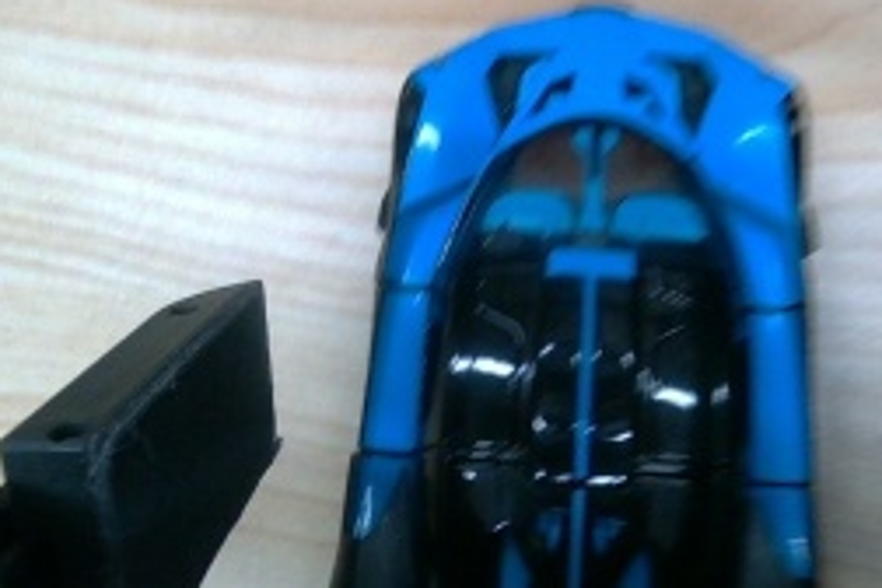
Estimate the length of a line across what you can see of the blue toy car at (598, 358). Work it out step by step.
Actual span ≈ 5.1 cm
Opposite edges: (372, 358), (803, 358)
Apparent span = 803 - 372 = 431 px
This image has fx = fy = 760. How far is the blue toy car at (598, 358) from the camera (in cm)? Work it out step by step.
Distance from the camera = focal length · actual span / apparent span = 760 · 5.1 / 431 = 9.0 cm
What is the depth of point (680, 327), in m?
0.092
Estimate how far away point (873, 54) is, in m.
0.152
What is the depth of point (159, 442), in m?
0.069
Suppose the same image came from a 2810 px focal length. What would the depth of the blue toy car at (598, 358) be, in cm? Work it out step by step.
Distance from the camera = focal length · actual span / apparent span = 2810 · 5.1 / 431 = 33.3 cm
